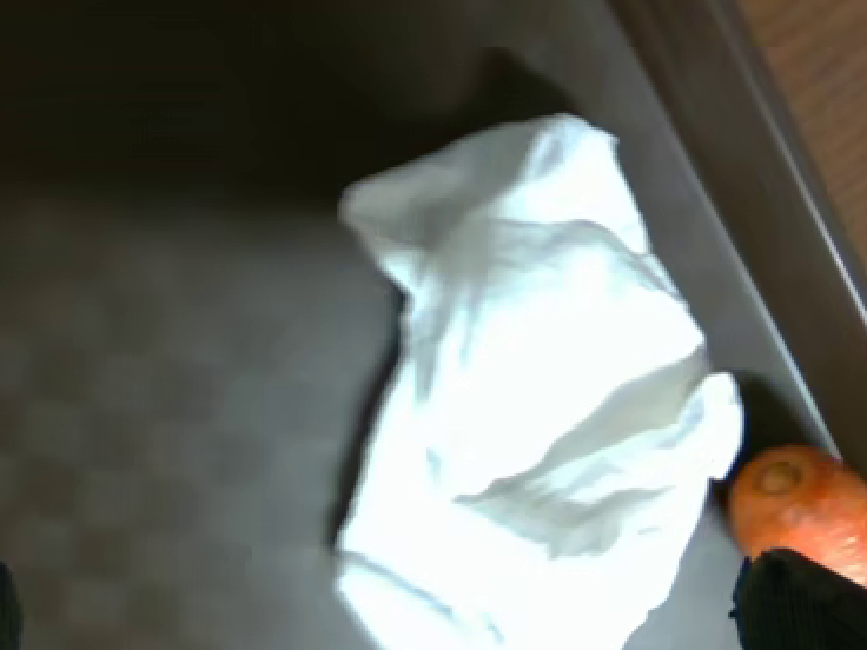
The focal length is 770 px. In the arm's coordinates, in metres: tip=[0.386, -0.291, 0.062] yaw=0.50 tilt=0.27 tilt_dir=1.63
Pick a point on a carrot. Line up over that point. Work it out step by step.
Carrot: pixel (806, 507)
Where the gripper would land: (339, 418)
Error right in the image ≈ 0.089 m
Error up in the image ≈ -0.012 m
Image right, in the arm's axes = (cos(yaw), sin(yaw)) = (cos(0.50), sin(0.50)) = (0.878, 0.479)
Image up, in the arm's axes = (-sin(yaw), cos(yaw)) = (-0.479, 0.878)
Move = error right * image right + error up * image up = 0.089 * (0.878, 0.479) + (-0.012) * (-0.479, 0.878) = (0.084, 0.032) m
Goal = tip + move = (0.386, -0.291) + (0.084, 0.032) = (0.470, -0.259) m
Distance to move = sqrt(0.084^2 + 0.032^2) = 0.090 m
Lined up already (within 0.02 m)? 0.090 >= 0.02, so no
